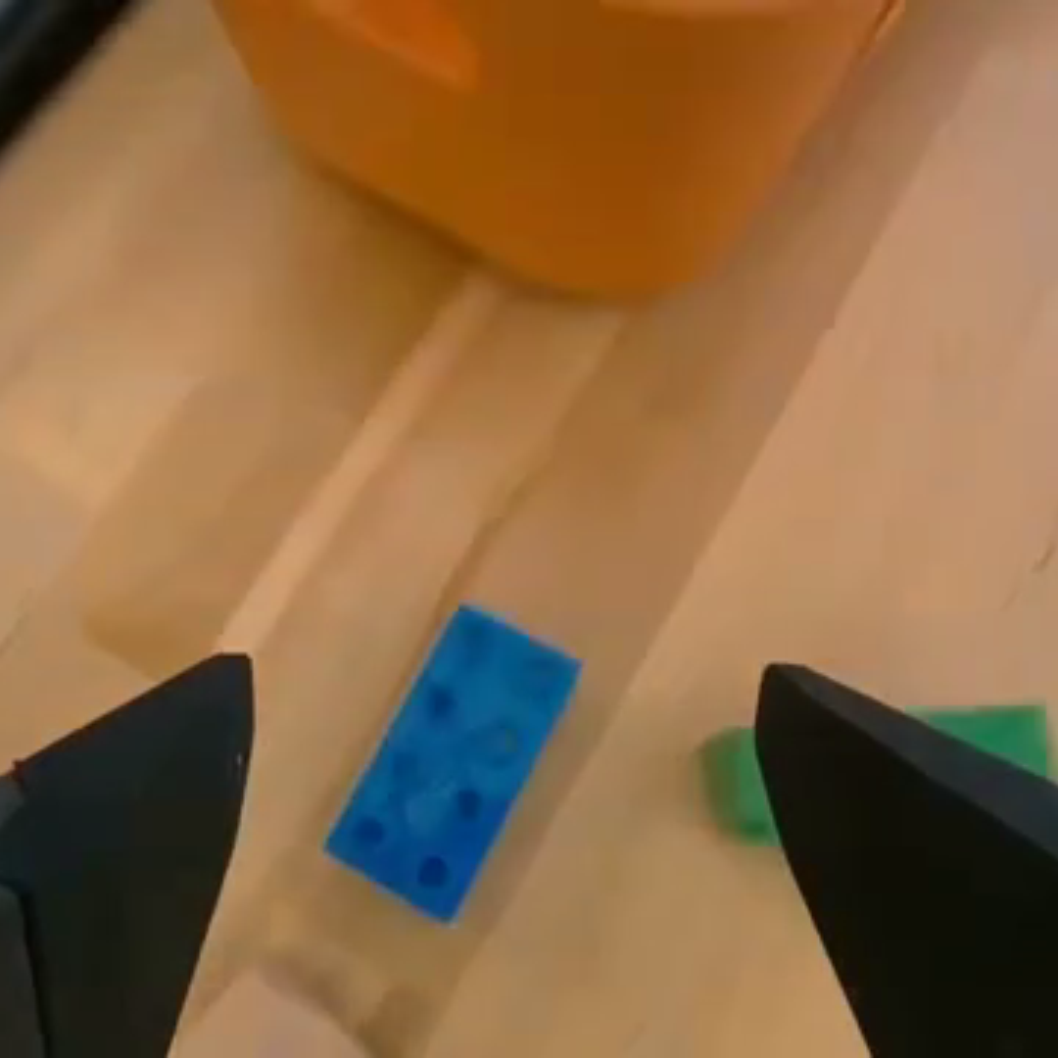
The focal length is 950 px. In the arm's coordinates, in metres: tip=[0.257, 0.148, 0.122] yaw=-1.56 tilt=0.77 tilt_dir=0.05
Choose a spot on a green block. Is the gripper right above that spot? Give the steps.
Green block: pixel (1003, 730)
Where the gripper would land: (487, 832)
Error right in the picture ≈ 0.113 m
Error up in the picture ≈ 0.019 m
Picture right, in the arm's axes = (cos(yaw), sin(yaw)) = (cos(-1.56), sin(-1.56)) = (0.011, -1.000)
Picture up, in the arm's axes = (-sin(yaw), cos(yaw)) = (1.000, 0.011)
Move = error right × picture right + error up × picture up = 0.113 × (0.011, -1.000) + 0.019 × (1.000, 0.011) = (0.020, -0.113) m
Target = tip + move = (0.257, 0.148) + (0.020, -0.113) = (0.277, 0.035) m
Distance to move = √(0.020² + (-0.113)²) = 0.115 m
Lined up (within 0.02 m)? 0.115 ≥ 0.02, so no
